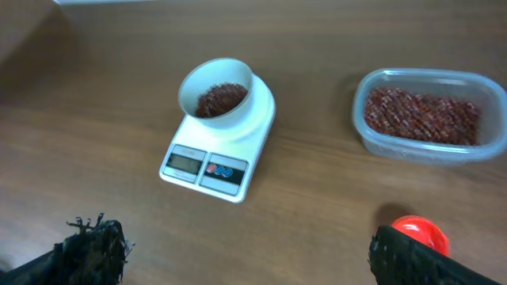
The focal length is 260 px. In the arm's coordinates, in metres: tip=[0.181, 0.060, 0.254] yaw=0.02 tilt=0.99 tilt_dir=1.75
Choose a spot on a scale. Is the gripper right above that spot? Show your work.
Scale: at (211, 155)
Going straight down, the gripper lands at: (301, 278)
Gap right in the image ≈ -0.124 m
Gap up in the image ≈ 0.175 m
Image right, in the arm's axes = (cos(yaw), sin(yaw)) = (cos(0.02), sin(0.02)) = (1.000, 0.020)
Image up, in the arm's axes = (-sin(yaw), cos(yaw)) = (-0.020, 1.000)
Move = gap right × image right + gap up × image up = -0.124 × (1.000, 0.020) + 0.175 × (-0.020, 1.000) = (-0.128, 0.173) m
Target = tip + move = (0.181, 0.060) + (-0.128, 0.173) = (0.053, 0.233) m
Distance to move = √((-0.128)² + 0.173²) = 0.215 m
Lined up (within 0.02 m)? 0.215 ≥ 0.02, so no
